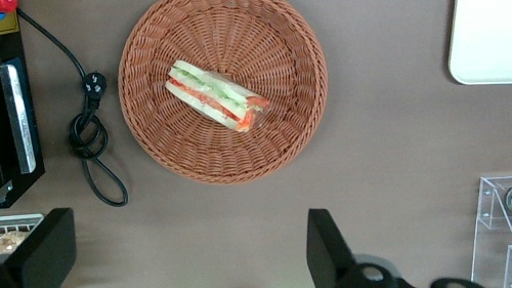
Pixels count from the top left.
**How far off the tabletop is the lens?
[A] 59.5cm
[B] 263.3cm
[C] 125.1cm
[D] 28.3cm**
[A] 59.5cm

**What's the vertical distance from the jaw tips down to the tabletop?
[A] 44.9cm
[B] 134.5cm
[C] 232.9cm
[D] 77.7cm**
[A] 44.9cm

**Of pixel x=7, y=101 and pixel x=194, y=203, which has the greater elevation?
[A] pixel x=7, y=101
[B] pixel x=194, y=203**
[A] pixel x=7, y=101

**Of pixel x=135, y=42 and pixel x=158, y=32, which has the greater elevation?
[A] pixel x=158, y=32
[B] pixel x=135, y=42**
[B] pixel x=135, y=42

